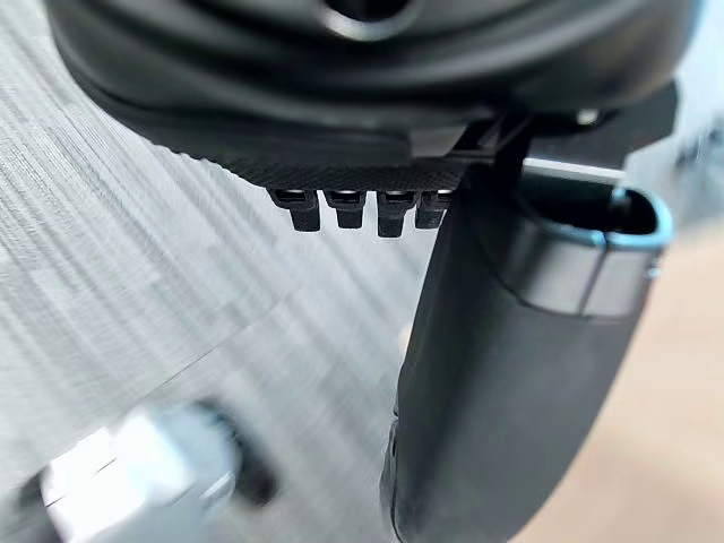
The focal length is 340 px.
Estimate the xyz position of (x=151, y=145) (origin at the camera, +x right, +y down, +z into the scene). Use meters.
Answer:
(-0.391, -0.246, 0.582)

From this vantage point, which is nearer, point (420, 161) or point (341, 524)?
point (420, 161)

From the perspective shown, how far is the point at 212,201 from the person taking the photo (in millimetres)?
603

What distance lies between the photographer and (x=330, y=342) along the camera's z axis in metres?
0.634

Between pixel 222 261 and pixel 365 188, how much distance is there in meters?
0.577

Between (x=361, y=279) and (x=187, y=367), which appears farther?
(x=361, y=279)

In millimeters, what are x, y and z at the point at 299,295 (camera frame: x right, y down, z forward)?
(-146, 14, 630)

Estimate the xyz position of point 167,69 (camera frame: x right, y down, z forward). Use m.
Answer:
(-0.027, -0.028, 0.043)

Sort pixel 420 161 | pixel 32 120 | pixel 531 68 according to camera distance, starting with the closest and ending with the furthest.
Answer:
1. pixel 531 68
2. pixel 420 161
3. pixel 32 120

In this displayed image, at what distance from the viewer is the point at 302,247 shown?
0.649m

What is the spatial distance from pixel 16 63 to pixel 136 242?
363mm

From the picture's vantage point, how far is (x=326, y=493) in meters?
0.579

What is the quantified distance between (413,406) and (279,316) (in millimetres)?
575

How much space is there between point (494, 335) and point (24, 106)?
81.2 centimetres

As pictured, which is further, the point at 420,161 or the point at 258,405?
the point at 258,405

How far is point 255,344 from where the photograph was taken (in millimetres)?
587

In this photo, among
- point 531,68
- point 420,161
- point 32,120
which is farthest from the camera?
point 32,120

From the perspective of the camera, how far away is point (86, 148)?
1.797ft

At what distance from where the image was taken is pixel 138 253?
0.547m

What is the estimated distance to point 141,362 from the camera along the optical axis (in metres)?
0.521

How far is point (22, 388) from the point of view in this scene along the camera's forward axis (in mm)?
463

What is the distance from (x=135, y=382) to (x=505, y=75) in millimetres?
632

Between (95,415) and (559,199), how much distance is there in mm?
650
